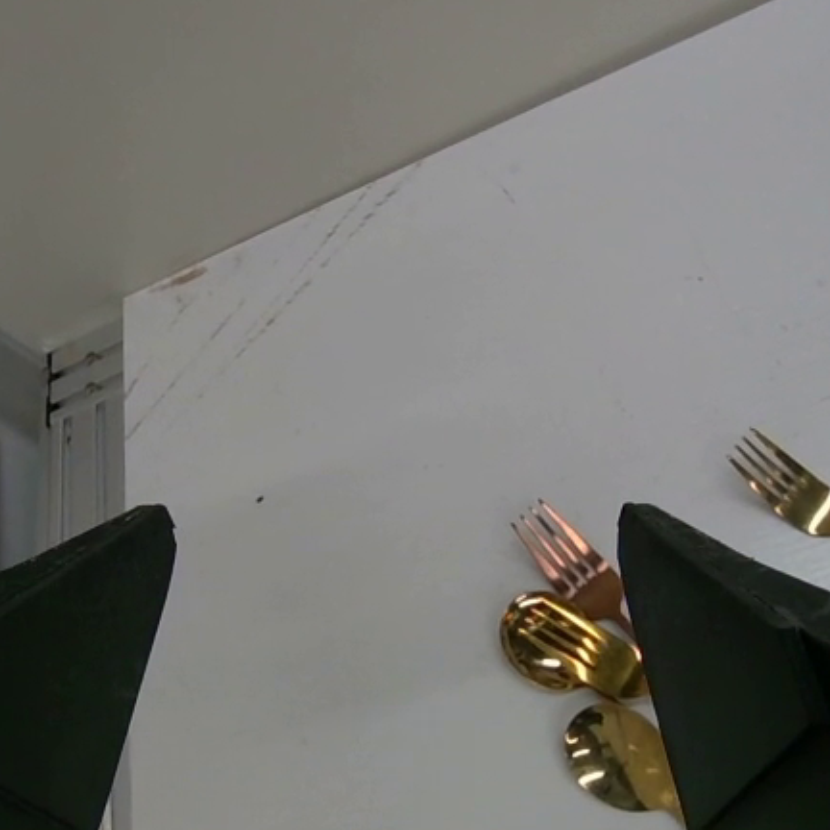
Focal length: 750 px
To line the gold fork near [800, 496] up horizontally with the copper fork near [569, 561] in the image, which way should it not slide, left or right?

right

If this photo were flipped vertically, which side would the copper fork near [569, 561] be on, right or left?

right

